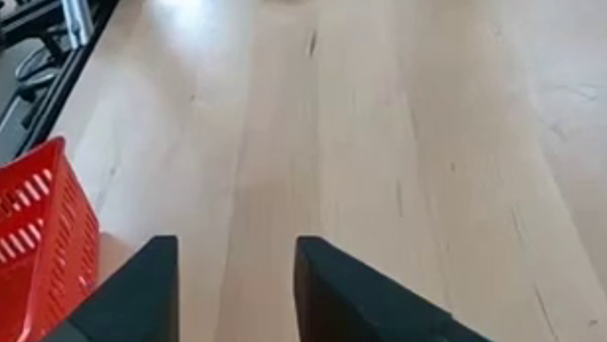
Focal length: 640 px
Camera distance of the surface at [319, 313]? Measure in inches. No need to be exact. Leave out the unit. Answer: 4
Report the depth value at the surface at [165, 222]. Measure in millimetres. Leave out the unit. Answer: 347
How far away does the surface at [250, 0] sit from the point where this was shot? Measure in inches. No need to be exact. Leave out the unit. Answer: 21
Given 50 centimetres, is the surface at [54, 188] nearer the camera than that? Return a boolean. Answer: True
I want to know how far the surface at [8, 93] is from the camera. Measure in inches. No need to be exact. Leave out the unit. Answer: 118
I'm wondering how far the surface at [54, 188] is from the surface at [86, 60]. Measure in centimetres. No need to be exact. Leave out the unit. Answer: 33
